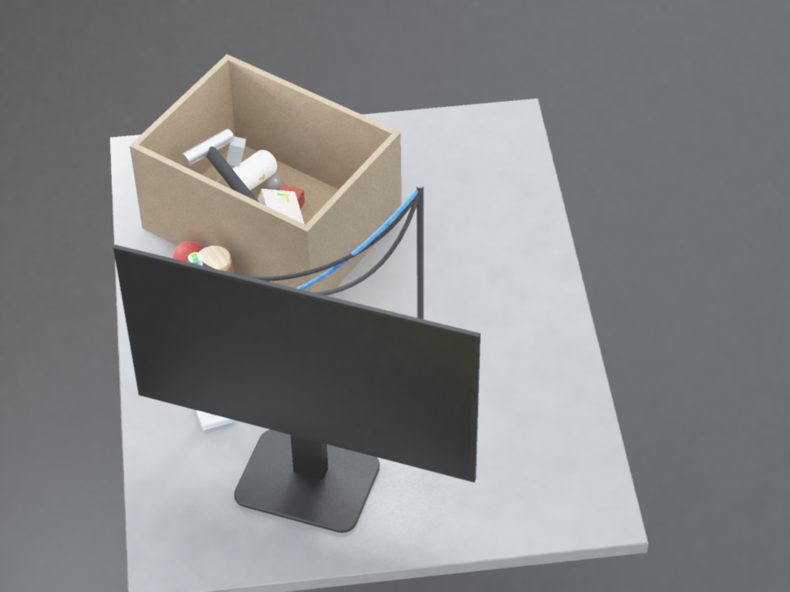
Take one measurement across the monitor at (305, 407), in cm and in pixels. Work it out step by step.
True span ≈ 59.7 cm
Opposite edges: (134, 365), (476, 449)
Apparent span = √((476 - 134)² + (449 - 365)²) = 352 px
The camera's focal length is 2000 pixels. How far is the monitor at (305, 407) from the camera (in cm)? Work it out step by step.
Distance from the camera = focal length × true span / apparent span = 2000 × 59.7 / 352 = 339.2 cm
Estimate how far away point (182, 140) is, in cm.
381.2
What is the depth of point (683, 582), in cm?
424.0
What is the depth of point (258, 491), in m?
3.415
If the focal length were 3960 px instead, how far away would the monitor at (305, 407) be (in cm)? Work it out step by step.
Distance from the camera = focal length × true span / apparent span = 3960 × 59.7 / 352 = 671.6 cm
